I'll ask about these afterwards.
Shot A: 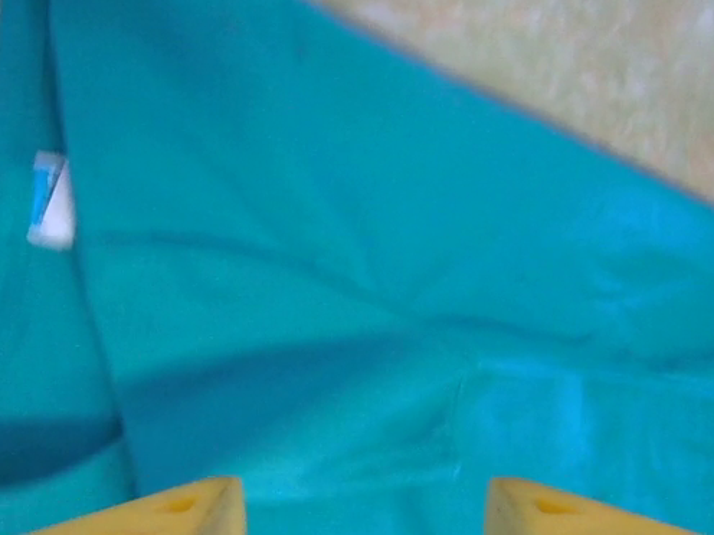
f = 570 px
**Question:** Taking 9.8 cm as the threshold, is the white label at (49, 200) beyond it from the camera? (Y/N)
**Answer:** Y

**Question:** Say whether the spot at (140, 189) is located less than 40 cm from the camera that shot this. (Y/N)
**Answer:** Y

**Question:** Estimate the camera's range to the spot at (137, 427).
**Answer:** About 18.2 cm

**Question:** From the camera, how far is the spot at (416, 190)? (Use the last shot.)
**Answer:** About 24.2 cm

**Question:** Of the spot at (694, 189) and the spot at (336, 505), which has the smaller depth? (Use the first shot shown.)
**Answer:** The spot at (336, 505)

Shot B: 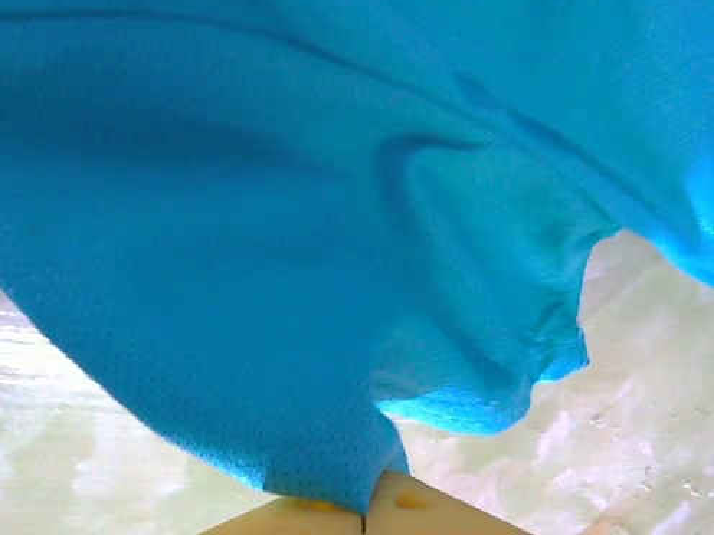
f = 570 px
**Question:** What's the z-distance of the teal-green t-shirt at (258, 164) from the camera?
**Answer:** About 11.6 cm

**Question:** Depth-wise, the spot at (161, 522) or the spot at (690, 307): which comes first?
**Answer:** The spot at (161, 522)

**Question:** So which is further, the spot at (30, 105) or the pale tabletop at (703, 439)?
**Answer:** The pale tabletop at (703, 439)

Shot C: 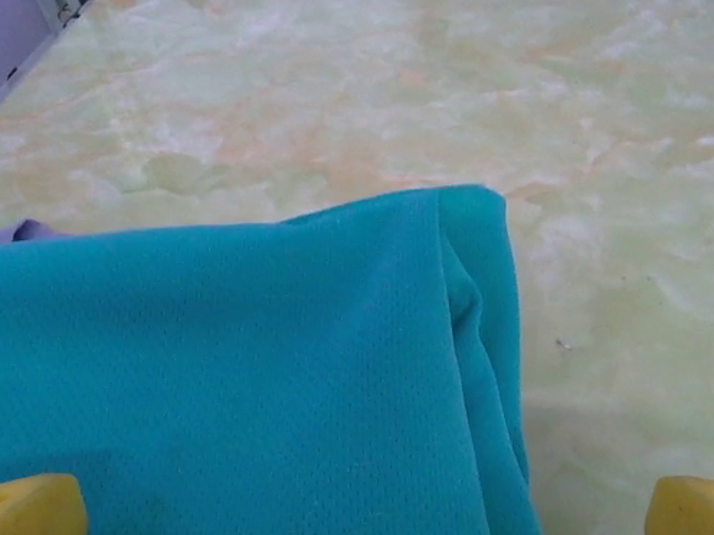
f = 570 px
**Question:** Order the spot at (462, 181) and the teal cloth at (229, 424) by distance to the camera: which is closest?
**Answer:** The teal cloth at (229, 424)

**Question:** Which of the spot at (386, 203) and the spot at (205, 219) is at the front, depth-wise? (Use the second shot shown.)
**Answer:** The spot at (205, 219)

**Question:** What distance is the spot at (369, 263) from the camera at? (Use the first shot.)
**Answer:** About 23.1 cm

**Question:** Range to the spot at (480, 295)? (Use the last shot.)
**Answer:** About 13.4 cm

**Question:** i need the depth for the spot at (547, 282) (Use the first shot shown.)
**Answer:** About 28.9 cm

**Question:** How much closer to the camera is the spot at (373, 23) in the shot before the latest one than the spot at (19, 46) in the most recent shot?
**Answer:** 26.7 cm

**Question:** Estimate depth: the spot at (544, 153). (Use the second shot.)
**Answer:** About 14.4 cm

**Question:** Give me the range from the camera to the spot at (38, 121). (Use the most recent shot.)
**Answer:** About 28.5 cm

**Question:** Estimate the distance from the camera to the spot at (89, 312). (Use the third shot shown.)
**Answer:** About 11.8 cm

